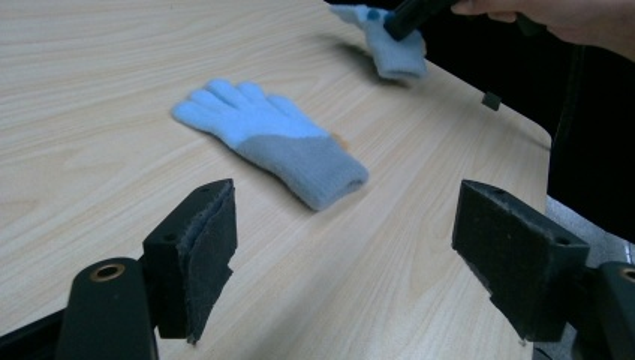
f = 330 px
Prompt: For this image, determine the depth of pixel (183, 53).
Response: roughly 27 cm

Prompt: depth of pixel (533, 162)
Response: roughly 33 cm

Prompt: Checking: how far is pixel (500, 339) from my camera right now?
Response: roughly 17 cm

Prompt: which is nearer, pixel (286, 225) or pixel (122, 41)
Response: pixel (286, 225)

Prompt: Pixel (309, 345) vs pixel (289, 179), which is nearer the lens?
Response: pixel (309, 345)

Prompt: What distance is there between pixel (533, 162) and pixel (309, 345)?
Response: roughly 31 cm

